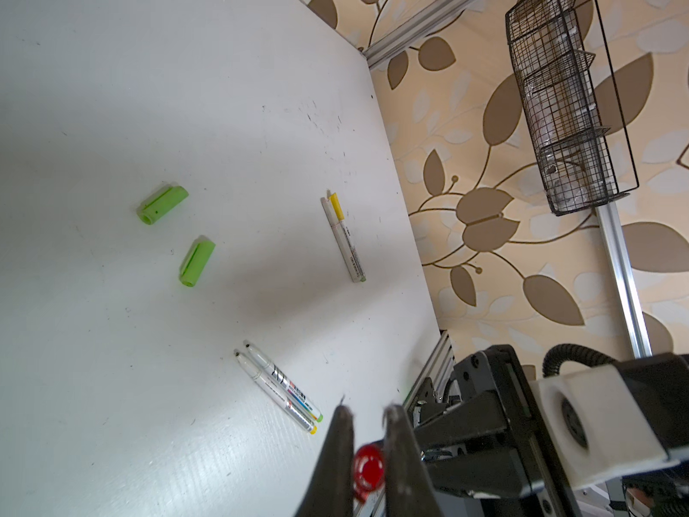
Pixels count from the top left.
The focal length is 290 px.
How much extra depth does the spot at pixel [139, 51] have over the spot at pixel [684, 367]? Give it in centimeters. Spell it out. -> seventeen centimetres
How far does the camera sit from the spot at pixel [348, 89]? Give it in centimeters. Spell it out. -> fifty-nine centimetres
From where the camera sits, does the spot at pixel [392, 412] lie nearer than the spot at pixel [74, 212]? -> yes
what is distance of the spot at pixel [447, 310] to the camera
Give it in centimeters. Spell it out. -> seventy-six centimetres
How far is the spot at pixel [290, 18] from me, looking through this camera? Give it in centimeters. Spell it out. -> forty-seven centimetres
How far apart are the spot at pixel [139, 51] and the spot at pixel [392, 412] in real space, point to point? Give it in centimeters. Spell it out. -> thirty-four centimetres
